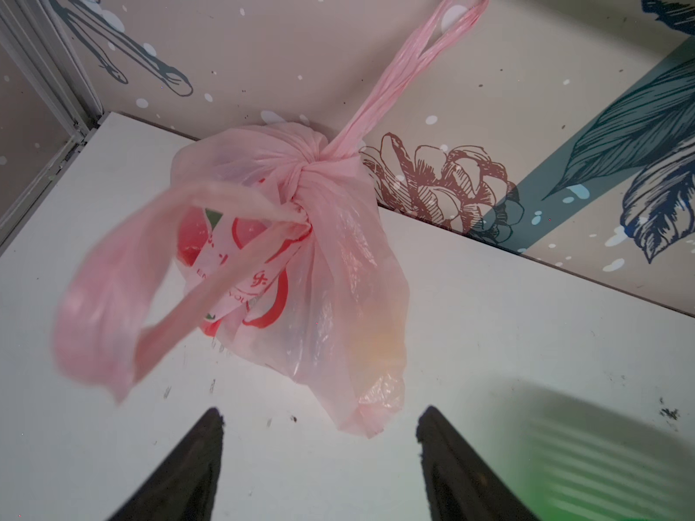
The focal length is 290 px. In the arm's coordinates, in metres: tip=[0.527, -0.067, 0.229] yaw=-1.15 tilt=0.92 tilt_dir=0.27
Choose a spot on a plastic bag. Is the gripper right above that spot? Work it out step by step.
Plastic bag: at (296, 286)
Spot straight below the gripper: (274, 409)
Error right in the image ≈ 0.002 m
Error up in the image ≈ 0.071 m
Image right, in the arm's axes = (cos(yaw), sin(yaw)) = (cos(-1.15), sin(-1.15)) = (0.408, -0.913)
Image up, in the arm's axes = (-sin(yaw), cos(yaw)) = (0.913, 0.408)
Move = error right × image right + error up × image up = 0.002 × (0.408, -0.913) + 0.071 × (0.913, 0.408) = (0.066, 0.027) m
Goal = tip + move = (0.527, -0.067) + (0.066, 0.027) = (0.593, -0.040) m
Length of the move = √(0.066² + 0.027²) = 0.071 m
Lined up (within 0.02 m)? 0.071 ≥ 0.02, so no
